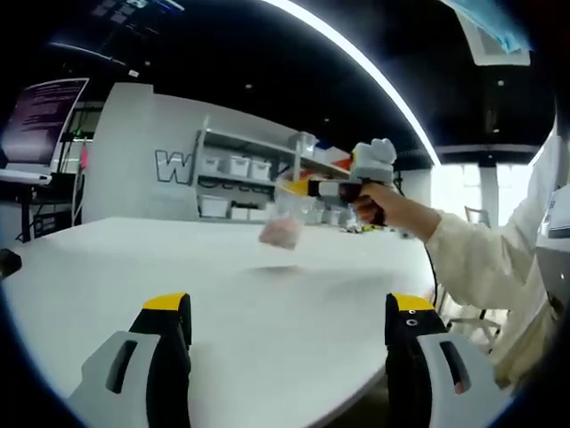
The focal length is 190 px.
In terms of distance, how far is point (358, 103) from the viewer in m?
2.780

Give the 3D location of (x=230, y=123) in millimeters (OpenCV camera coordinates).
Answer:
(-989, -1547, 2820)

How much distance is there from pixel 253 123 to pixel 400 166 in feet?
14.566

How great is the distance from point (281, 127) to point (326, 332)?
12.620 ft

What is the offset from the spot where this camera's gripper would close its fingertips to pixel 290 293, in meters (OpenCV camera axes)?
(0.005, 0.046, 0.095)

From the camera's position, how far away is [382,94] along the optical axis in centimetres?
242.2

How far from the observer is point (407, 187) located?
495.8cm

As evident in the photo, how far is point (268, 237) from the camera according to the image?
1.120 feet

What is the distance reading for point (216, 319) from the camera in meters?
0.141

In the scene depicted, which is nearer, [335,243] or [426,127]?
[335,243]

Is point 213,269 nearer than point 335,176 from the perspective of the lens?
Yes

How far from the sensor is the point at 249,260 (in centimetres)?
35.9

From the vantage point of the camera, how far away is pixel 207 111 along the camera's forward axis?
2543mm

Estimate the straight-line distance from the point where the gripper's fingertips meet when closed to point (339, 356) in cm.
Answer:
6.6

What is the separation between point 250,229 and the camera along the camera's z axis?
998 mm

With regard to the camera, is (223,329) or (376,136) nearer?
(223,329)

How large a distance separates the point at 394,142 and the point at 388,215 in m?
4.762

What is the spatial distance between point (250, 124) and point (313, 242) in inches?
119.68

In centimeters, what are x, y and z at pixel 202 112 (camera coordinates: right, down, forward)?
(-138.3, -164.3, 248.8)

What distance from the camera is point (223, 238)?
2.002 ft

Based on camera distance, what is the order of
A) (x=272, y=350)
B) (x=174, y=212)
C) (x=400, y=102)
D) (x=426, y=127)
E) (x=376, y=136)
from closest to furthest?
(x=272, y=350) → (x=174, y=212) → (x=400, y=102) → (x=426, y=127) → (x=376, y=136)

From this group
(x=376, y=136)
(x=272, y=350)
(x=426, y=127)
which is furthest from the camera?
(x=376, y=136)

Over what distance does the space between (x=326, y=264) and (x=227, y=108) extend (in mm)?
3268

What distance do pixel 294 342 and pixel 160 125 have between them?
3.048 meters

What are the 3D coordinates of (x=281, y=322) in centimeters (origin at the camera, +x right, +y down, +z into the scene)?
(-0.6, 9.6, 15.2)

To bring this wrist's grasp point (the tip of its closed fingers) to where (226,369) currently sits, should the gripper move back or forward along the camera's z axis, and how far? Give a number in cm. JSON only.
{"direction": "back", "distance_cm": 4.2}

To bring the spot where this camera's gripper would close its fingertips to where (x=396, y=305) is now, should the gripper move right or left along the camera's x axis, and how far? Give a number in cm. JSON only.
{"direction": "right", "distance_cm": 6.6}
